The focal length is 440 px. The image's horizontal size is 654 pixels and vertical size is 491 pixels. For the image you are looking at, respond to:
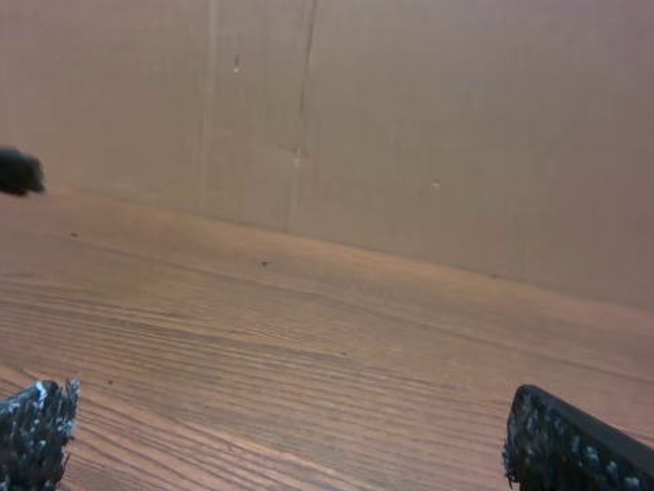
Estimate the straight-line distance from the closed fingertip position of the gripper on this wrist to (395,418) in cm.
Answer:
28.2

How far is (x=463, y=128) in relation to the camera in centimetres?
55.8

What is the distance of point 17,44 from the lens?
0.650 m

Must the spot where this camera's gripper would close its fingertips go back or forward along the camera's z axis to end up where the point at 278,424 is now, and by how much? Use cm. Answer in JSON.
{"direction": "forward", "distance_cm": 23.3}

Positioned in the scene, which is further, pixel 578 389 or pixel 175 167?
pixel 175 167

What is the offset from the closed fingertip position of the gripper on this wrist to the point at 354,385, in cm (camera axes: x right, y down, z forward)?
(3.0, 8.4, 28.4)

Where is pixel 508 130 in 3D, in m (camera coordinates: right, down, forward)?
(0.219, -0.139, 0.549)

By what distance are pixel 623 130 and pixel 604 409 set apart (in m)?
0.318

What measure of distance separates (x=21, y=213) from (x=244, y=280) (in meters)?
0.358

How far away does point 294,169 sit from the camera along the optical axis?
0.623m

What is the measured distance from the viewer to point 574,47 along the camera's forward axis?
19.89 inches

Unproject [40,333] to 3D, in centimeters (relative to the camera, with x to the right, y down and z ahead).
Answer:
(-25.7, 7.9, 37.8)

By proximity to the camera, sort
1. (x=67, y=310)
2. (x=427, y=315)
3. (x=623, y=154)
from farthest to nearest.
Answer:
(x=623, y=154)
(x=427, y=315)
(x=67, y=310)

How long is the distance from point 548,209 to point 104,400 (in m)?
0.535

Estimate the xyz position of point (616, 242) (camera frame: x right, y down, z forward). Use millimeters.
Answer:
(357, -4, 569)

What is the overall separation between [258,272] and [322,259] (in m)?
0.095

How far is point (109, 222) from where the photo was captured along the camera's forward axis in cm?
60.5

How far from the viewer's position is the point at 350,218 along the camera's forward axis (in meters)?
0.631

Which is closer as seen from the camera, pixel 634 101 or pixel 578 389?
pixel 578 389

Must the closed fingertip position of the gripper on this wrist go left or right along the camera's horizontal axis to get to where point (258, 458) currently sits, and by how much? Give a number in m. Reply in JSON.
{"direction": "left", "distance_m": 0.040}

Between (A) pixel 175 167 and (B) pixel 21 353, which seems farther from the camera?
(A) pixel 175 167

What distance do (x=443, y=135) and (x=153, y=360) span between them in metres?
0.426

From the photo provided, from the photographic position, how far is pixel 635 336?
516mm

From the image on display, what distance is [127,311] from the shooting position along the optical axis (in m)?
0.426

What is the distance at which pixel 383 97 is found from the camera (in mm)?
565

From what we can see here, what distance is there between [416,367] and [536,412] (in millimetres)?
336

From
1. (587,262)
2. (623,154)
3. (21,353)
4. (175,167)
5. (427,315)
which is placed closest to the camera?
(21,353)
